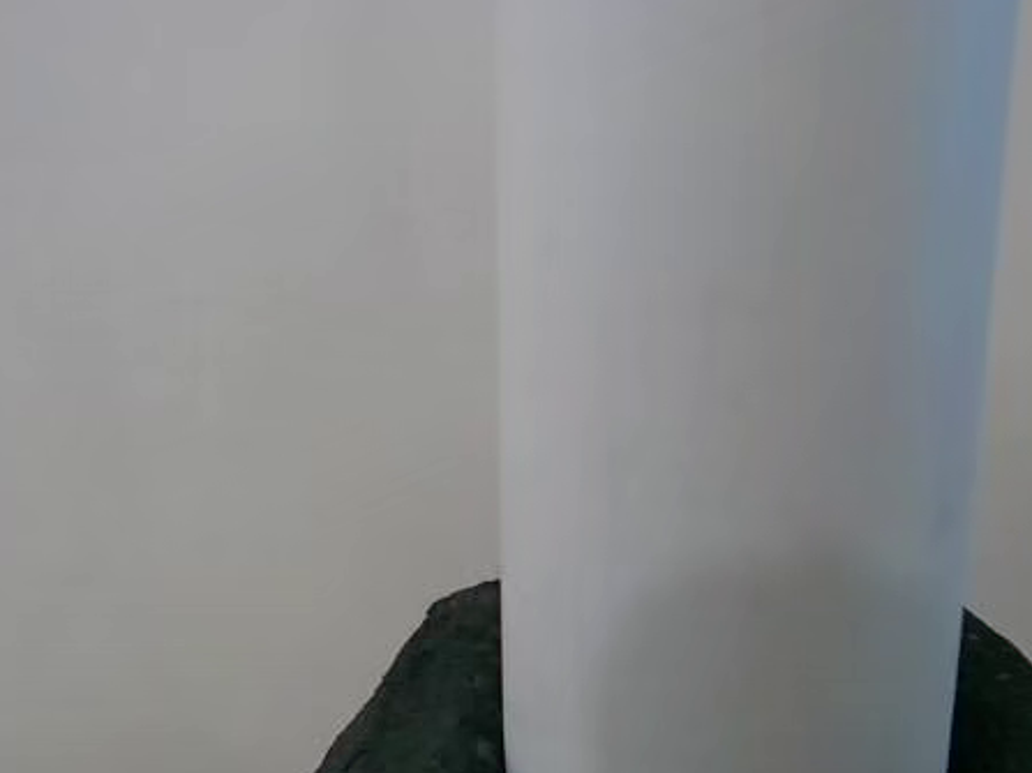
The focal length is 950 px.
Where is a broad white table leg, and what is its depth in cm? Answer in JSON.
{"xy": [737, 504], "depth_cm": 5.6}
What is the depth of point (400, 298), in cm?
39.2
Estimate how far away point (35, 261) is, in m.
0.362
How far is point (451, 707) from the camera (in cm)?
6.9
